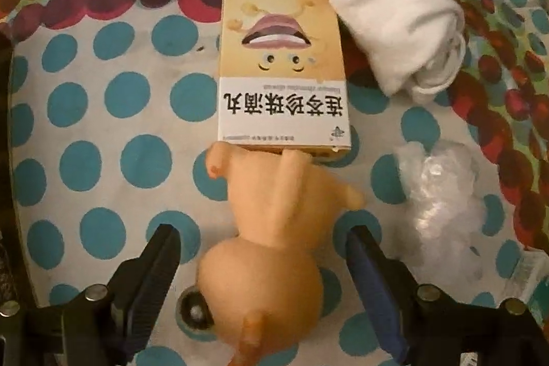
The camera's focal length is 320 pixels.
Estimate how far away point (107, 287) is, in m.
0.074
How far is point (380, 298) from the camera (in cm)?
7.8
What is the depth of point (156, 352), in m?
0.116
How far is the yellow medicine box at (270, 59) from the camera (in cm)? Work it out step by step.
True size: about 4.9 cm
Opposite edges: (219, 57), (343, 62)
Size in pixels = sqrt((343 - 219)^2 + (62 - 57)^2) = 124 px
Distance = focal length * true size / size in pixels = 320 * 4.9 / 124 = 12.6 cm
